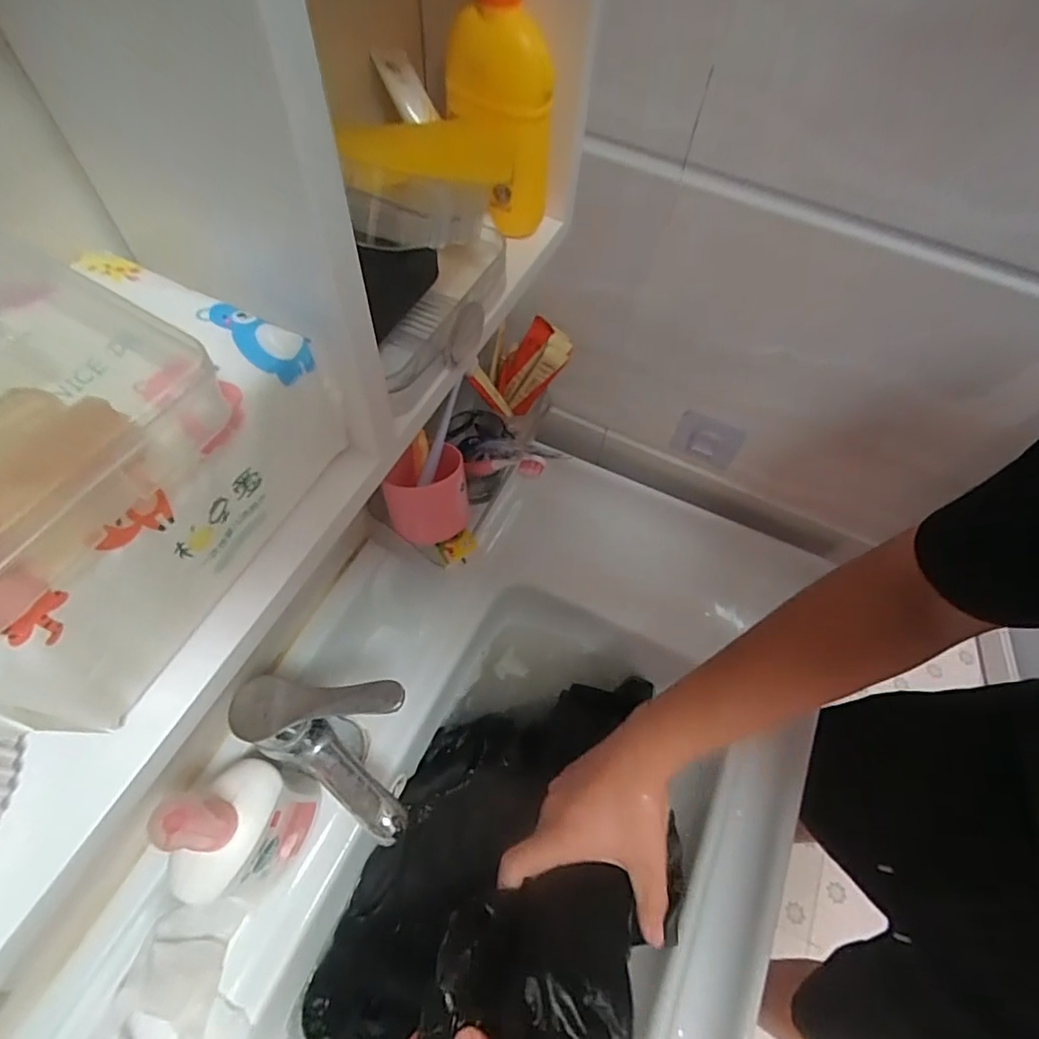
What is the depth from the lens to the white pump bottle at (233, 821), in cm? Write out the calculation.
Opposite edges: (168, 885), (316, 798)
Real size parallel to the image plane: about 12.9 cm
Apparent size = sqrt((316 - 168)^2 + (885 - 798)^2) = 172 px
Focal length: about 570 px
Depth = focal length * real size / apparent size = 570 * 12.9 / 172 = 42.8 cm
